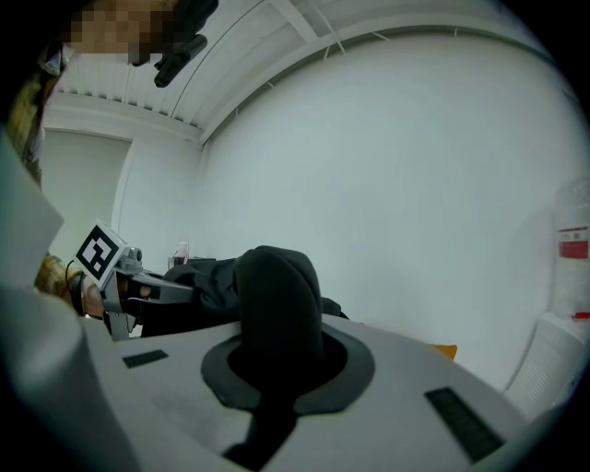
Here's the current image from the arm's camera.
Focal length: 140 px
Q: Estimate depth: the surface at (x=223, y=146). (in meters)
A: It's about 1.29 meters away.
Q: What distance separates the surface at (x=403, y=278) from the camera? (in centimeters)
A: Estimated at 42 centimeters.
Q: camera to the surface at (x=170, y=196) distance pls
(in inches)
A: Roughly 51 inches from the viewpoint.
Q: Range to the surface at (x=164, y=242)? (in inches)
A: I'd say 49 inches.
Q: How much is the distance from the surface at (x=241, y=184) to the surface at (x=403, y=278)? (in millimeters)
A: Straight line: 1153 millimeters.
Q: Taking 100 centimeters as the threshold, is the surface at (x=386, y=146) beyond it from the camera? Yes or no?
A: no
